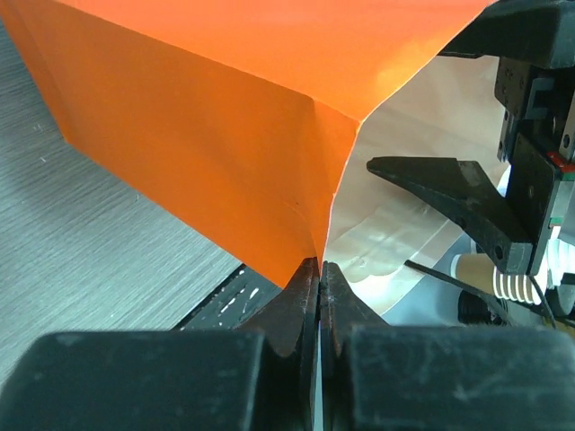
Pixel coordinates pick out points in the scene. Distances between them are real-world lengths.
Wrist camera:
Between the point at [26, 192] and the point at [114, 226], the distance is 6.4cm.
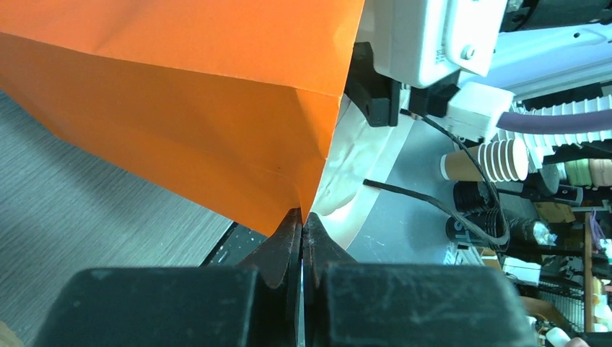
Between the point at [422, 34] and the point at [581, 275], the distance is 414.5cm.
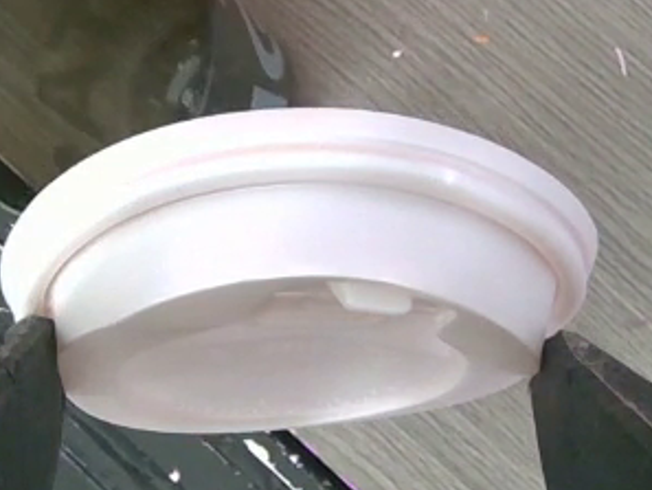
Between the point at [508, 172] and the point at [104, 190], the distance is 5.3cm.
